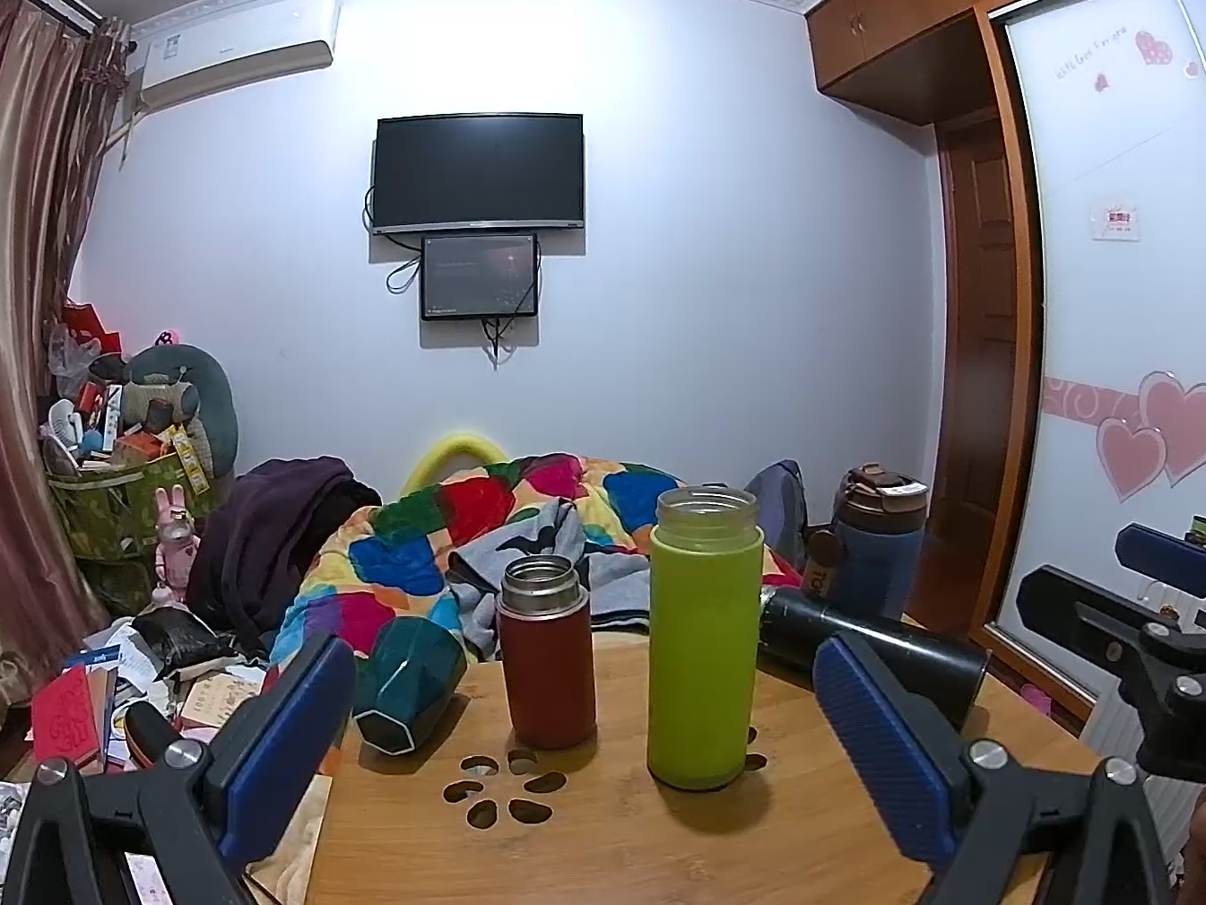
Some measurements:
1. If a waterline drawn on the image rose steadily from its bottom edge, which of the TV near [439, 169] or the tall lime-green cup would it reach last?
The TV
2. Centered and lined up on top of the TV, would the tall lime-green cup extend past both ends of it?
No
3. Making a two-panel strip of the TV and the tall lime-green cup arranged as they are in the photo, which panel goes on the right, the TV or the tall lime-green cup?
The tall lime-green cup
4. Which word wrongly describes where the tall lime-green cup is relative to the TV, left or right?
Left
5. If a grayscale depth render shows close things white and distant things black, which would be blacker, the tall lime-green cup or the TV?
The TV
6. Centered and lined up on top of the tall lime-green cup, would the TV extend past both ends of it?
Yes
